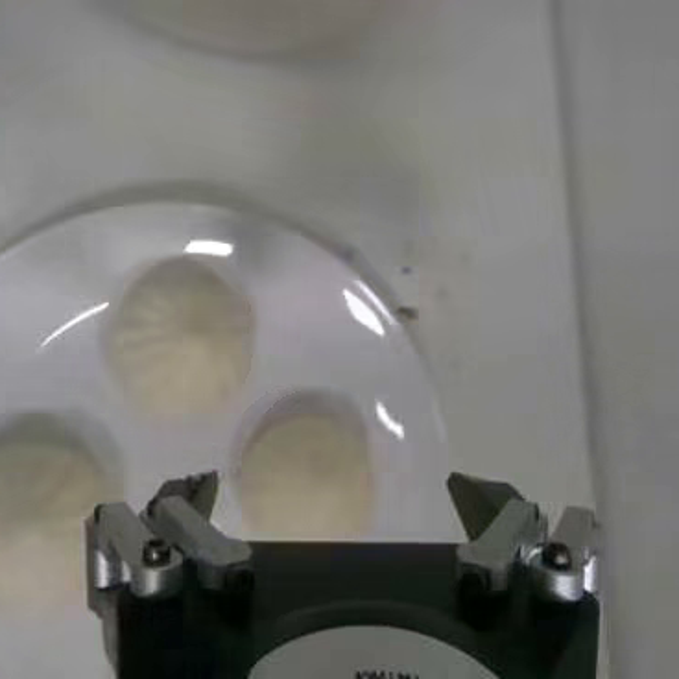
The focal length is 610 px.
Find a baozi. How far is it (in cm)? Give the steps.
Pixel: (305, 462)
Edges: (238, 474), (371, 474)
Span in the image = 371 − 238 = 133 px
Actual span ≈ 8.4 cm
Distance = focal length × actual span ÷ span in the image = 610 × 8.4 ÷ 133 = 38.5 cm
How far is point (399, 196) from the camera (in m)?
0.421
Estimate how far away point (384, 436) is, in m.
0.385
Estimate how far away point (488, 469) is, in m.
0.419
